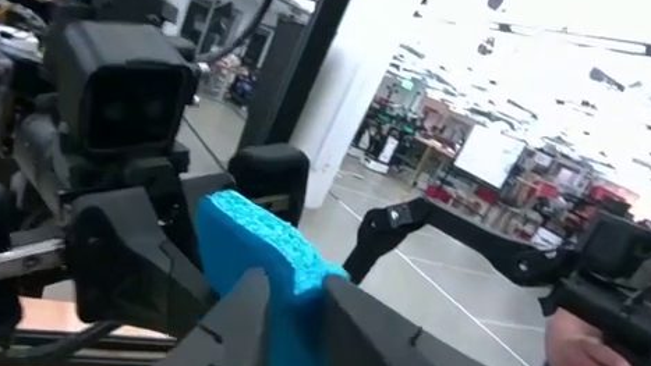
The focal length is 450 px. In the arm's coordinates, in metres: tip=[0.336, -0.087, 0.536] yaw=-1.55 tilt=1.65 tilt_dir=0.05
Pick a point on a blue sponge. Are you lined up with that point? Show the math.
Blue sponge: pixel (250, 241)
Where the gripper would land if lowered vertically: (300, 292)
Gap right in the image ≈ -0.015 m
Gap up in the image ≈ 0.020 m
Image right, in the arm's axes = (cos(yaw), sin(yaw)) = (cos(-1.55), sin(-1.55)) = (0.021, -1.000)
Image up, in the arm's axes = (-sin(yaw), cos(yaw)) = (1.000, 0.021)
Move = gap right × image right + gap up × image up = -0.015 × (0.021, -1.000) + 0.020 × (1.000, 0.021) = (0.020, 0.015) m
Target = tip + move = (0.336, -0.087) + (0.020, 0.015) = (0.356, -0.072) m
Length of the move = √(0.020² + 0.015²) = 0.025 m
Lined up (within 0.02 m)? 0.025 ≥ 0.02, so no
